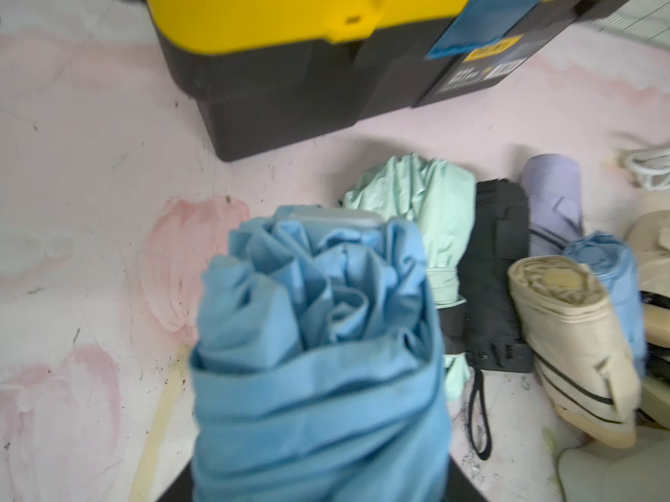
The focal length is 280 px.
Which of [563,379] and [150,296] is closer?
[150,296]

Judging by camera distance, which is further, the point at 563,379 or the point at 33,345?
the point at 563,379

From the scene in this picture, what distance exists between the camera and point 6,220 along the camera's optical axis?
0.593 feet

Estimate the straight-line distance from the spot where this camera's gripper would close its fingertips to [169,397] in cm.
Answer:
15.5

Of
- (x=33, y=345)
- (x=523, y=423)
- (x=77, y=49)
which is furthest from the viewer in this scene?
(x=523, y=423)

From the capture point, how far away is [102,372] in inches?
7.24

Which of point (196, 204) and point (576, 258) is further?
point (576, 258)

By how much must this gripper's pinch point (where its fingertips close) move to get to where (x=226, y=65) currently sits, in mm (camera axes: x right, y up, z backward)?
(-41, 122, -19)

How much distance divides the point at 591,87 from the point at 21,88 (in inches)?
25.18

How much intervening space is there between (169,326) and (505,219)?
28.4 centimetres

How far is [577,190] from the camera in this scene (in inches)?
11.75

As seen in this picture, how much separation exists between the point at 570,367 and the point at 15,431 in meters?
0.376

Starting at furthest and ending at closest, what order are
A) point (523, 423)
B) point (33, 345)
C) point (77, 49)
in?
point (523, 423), point (77, 49), point (33, 345)

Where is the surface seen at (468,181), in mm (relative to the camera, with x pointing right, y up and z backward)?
(106, 52, -230)

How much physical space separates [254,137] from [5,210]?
0.583ft

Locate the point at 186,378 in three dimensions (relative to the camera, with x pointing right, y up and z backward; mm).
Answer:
(-107, -85, -198)

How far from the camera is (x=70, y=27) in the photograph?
21.3 cm

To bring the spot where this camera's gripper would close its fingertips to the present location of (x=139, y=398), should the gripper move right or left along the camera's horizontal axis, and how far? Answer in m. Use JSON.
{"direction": "left", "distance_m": 0.129}

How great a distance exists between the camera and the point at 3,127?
0.189 metres

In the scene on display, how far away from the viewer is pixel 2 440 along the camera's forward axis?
163 mm

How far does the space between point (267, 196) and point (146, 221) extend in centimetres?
9.4

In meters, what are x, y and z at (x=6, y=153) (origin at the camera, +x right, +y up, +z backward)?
(-0.235, 0.065, -0.187)

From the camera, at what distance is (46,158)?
19.4 centimetres

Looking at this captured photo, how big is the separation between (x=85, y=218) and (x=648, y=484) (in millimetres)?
462

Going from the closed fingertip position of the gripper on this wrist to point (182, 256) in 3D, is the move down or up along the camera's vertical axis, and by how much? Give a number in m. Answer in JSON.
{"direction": "up", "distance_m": 0.045}

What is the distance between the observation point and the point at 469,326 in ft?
0.830

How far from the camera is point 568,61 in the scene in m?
0.406
